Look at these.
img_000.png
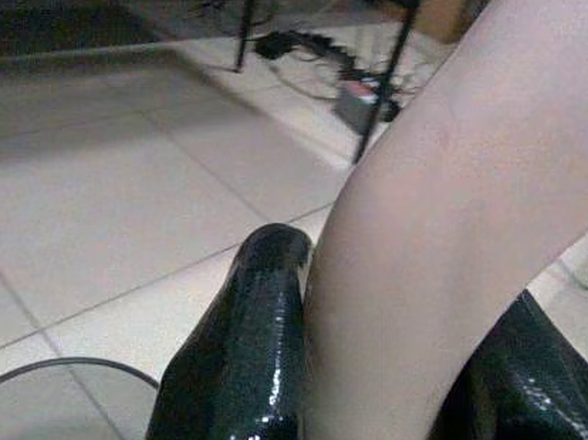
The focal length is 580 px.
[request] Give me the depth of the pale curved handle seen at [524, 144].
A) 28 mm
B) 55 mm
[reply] B) 55 mm
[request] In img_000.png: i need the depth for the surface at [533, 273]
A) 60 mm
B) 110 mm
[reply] A) 60 mm
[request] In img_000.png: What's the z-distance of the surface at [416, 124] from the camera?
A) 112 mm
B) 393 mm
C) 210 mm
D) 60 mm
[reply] D) 60 mm
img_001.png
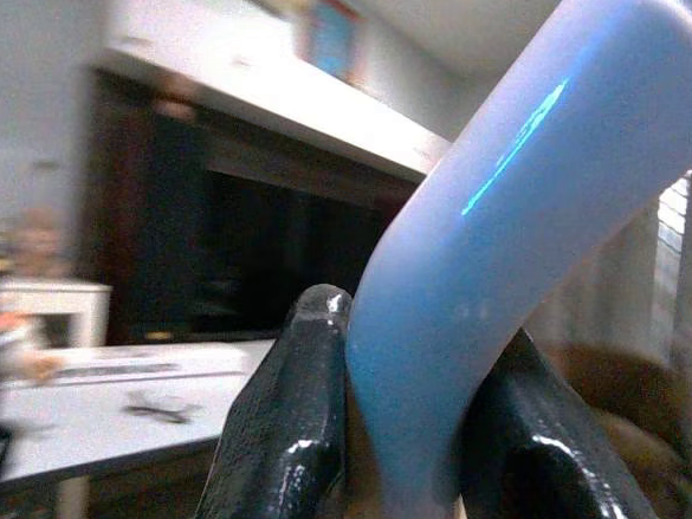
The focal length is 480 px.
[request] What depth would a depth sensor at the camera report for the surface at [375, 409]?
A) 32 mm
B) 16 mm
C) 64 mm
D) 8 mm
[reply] C) 64 mm
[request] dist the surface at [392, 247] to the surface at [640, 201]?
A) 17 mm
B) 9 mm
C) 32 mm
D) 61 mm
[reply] C) 32 mm
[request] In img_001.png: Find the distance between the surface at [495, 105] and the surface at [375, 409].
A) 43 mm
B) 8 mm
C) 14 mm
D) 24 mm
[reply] A) 43 mm
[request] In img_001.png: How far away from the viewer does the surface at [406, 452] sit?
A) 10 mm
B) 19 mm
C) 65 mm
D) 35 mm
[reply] C) 65 mm
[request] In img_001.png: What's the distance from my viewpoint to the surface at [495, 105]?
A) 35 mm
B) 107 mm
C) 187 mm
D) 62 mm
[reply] D) 62 mm
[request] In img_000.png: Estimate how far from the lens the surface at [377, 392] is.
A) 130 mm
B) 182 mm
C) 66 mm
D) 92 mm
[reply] C) 66 mm
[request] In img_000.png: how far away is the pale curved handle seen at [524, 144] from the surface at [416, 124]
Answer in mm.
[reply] 11 mm
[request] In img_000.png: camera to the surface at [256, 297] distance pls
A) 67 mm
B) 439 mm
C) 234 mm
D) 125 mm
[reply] A) 67 mm
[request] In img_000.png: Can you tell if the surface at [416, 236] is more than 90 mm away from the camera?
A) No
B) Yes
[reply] A) No
